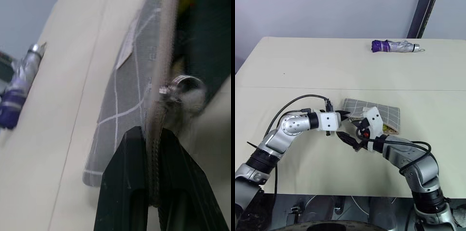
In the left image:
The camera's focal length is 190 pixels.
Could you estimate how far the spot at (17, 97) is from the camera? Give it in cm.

The spot at (17, 97) sits about 47.1 centimetres away.

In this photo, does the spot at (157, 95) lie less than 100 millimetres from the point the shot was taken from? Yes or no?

Yes.

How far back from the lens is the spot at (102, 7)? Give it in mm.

Roughly 364 millimetres from the viewpoint.

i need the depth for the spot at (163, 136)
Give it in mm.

That's 75 millimetres.

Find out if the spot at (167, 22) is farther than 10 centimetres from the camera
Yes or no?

No.

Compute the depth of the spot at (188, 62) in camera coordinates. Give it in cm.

Around 6.6 centimetres.

